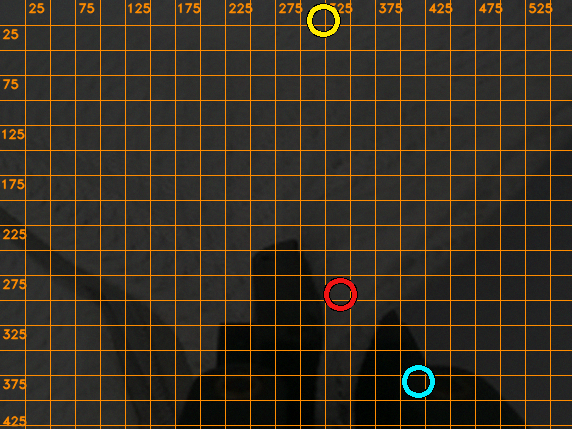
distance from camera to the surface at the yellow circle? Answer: Looks like 0.198 m.
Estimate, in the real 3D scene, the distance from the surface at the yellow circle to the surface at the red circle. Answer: About 0.131 m apart.
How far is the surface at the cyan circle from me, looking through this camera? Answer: I'd estimate 0.072 m.
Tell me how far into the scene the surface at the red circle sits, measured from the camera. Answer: I'd say 0.092 m.
